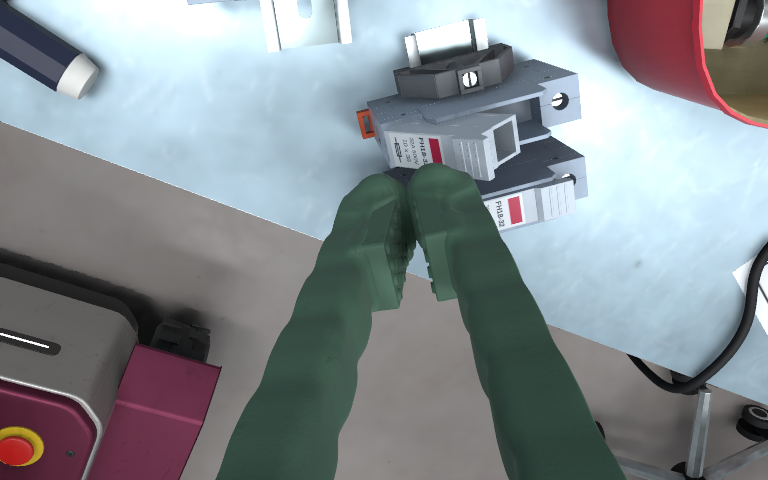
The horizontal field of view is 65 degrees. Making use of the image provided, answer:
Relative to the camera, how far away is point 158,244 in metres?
0.808

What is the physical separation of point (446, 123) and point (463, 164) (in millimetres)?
23

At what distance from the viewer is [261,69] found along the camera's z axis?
260mm

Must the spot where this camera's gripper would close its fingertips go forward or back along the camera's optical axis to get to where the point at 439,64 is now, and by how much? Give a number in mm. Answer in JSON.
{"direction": "forward", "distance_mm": 86}

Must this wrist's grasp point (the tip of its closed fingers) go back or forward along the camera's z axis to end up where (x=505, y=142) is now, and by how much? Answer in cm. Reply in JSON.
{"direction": "forward", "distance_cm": 4.0}

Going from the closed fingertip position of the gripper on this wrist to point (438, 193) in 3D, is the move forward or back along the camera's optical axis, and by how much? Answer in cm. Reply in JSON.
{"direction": "back", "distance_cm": 1.8}

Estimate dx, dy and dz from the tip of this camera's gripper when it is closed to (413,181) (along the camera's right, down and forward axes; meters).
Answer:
(0.000, -0.008, -0.011)

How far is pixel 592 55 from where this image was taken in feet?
0.912

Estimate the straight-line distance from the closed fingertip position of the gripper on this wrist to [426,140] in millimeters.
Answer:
47

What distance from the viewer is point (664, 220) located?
1.044 feet

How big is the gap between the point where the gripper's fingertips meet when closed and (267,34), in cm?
12.1

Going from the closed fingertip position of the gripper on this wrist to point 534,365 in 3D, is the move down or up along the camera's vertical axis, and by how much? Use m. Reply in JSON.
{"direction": "down", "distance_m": 0.026}

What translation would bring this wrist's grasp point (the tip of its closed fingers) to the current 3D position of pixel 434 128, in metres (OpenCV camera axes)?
(0.010, -0.032, 0.040)

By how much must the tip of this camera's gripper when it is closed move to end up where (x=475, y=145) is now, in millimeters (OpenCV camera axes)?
(21, -22, 19)

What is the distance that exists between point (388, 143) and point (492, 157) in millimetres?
44

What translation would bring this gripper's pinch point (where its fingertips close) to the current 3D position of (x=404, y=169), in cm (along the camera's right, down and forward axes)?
(0.1, -2.5, 10.6)

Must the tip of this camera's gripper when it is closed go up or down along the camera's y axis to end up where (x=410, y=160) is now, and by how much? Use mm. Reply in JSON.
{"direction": "up", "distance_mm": 21}

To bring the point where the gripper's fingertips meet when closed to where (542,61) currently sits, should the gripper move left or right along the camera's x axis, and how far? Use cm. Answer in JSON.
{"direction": "right", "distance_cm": 6.4}

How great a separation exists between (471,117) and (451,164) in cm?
2.1

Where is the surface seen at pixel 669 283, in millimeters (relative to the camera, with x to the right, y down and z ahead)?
(158, 24, 335)
